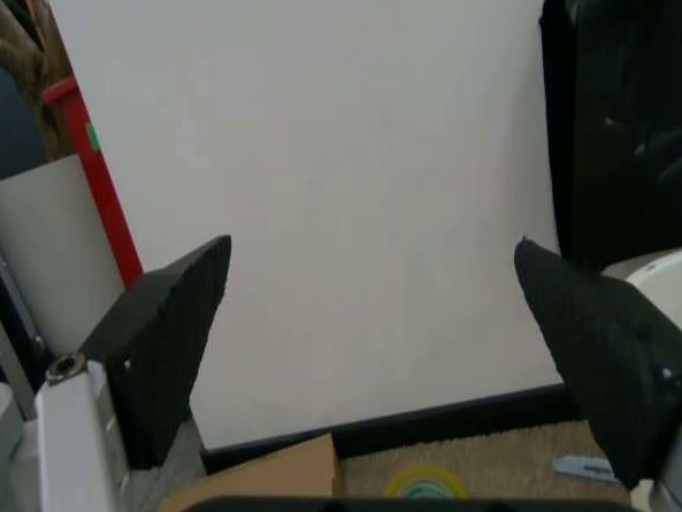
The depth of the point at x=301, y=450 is 0.622 metres.
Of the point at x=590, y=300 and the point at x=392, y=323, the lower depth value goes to the point at x=590, y=300.
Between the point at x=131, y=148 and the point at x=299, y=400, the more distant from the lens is the point at x=299, y=400.
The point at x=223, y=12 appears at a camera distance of 0.499 metres.
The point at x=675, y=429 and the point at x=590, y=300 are 0.025 metres apart.
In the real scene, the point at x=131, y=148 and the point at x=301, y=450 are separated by 0.452 metres, point to point.
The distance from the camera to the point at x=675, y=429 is 0.071 metres.
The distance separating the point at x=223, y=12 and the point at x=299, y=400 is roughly 0.475 metres.
